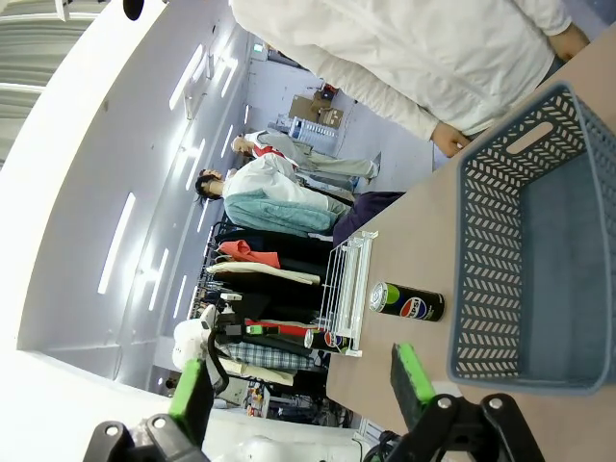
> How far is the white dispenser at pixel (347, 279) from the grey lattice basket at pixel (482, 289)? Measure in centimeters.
75.5
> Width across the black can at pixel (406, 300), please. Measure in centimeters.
5.4
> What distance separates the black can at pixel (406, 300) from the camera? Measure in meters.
0.598
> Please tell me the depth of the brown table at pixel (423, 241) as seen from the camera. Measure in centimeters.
75.4
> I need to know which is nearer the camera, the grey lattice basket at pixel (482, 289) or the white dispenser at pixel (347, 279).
grey lattice basket
